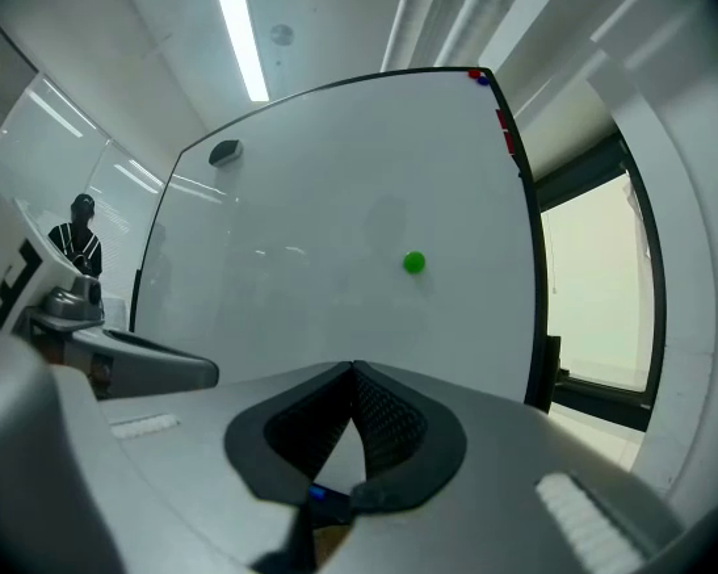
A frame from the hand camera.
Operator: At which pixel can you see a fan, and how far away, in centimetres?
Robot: This photo doesn't show any fan.
Operator: Does point (268, 153) appear closer to the camera than point (368, 129) in this picture? Return a boolean.
Robot: False
Operator: Which is closer: point (310, 353), point (448, 289)?
Robot: point (448, 289)
Operator: Locate any magnet with one point.
Robot: (415, 264)
